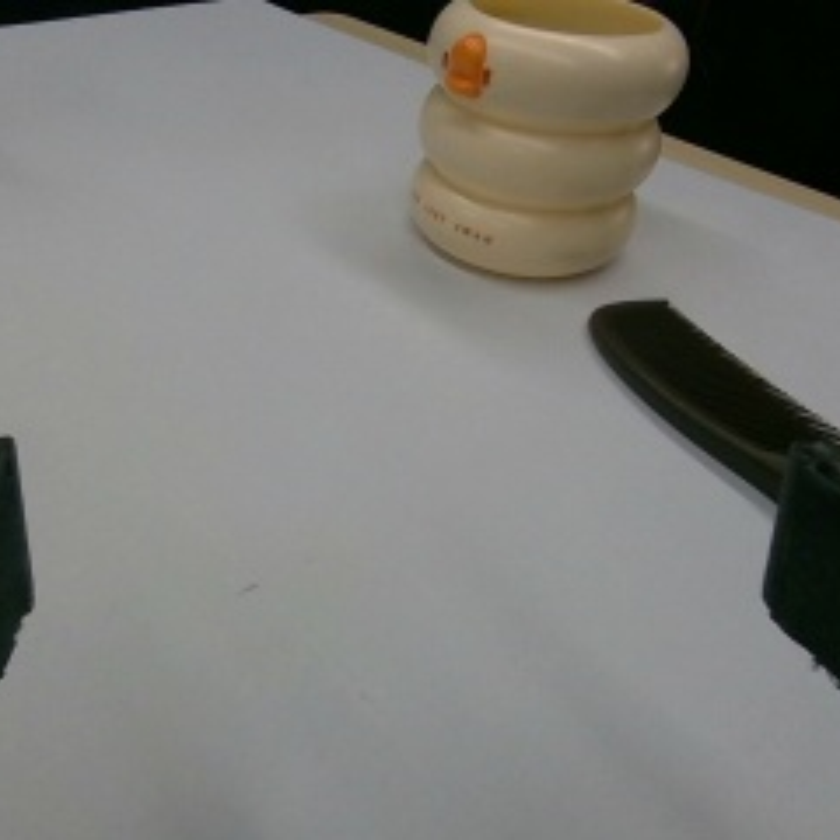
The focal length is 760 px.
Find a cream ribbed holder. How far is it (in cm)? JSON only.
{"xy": [561, 71], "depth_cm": 27.4}
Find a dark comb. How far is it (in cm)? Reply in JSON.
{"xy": [722, 404], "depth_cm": 26.3}
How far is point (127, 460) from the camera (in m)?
0.239
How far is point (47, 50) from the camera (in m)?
0.538
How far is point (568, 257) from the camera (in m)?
0.319
